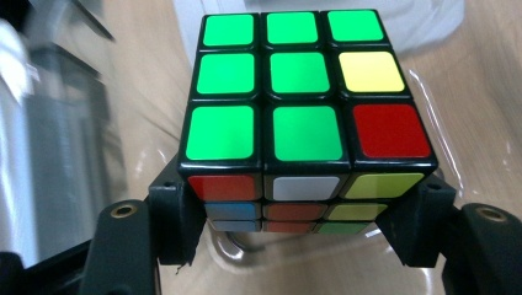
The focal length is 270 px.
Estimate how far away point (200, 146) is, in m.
0.066
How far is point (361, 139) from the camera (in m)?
0.065
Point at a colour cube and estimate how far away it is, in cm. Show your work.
Position in the image: (305, 146)
Edges: (185, 121), (420, 121)
Span in pixels = 420 - 185 = 235 px
Physical span: about 6.0 cm
Depth = focal length * physical span / span in pixels = 270 * 6.0 / 235 = 6.9 cm
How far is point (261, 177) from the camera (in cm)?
6.6
